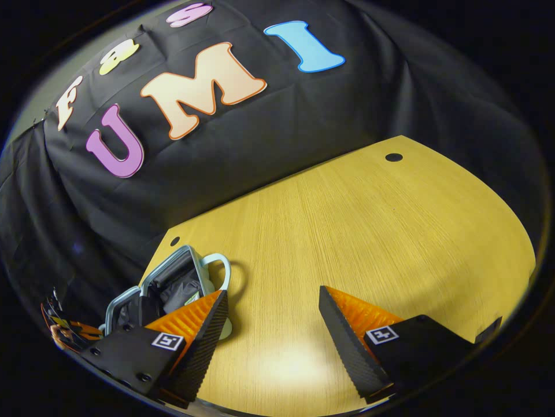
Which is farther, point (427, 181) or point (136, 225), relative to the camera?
point (136, 225)

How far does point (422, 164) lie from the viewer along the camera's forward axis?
15.23 inches

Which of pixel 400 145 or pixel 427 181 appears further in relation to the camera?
pixel 400 145

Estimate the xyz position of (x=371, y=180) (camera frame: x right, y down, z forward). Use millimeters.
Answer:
(250, -84, 444)

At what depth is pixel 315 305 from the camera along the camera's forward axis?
0.832 feet

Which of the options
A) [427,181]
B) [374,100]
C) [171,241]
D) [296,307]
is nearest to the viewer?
[296,307]

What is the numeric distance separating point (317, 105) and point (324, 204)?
1.285 feet

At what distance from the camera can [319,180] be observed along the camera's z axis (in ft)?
1.848

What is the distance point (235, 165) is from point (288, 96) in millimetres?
332

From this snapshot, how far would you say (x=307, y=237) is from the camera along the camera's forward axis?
39.4 cm

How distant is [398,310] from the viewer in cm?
18.0

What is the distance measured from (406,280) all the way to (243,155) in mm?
605

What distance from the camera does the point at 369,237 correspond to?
12.36 inches

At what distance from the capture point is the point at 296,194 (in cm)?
55.6

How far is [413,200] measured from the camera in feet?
1.062

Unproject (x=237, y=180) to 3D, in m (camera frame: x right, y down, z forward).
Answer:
(-0.147, -0.118, 0.663)

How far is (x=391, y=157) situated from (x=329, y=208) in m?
0.302

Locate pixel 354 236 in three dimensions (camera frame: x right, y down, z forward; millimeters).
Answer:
(150, 59, 336)

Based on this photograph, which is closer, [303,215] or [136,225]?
[303,215]

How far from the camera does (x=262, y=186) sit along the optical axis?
69.3cm

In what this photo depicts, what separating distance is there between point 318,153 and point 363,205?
32.4 cm

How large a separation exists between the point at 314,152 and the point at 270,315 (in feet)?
1.906

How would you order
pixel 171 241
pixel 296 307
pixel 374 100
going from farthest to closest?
pixel 171 241 > pixel 374 100 > pixel 296 307
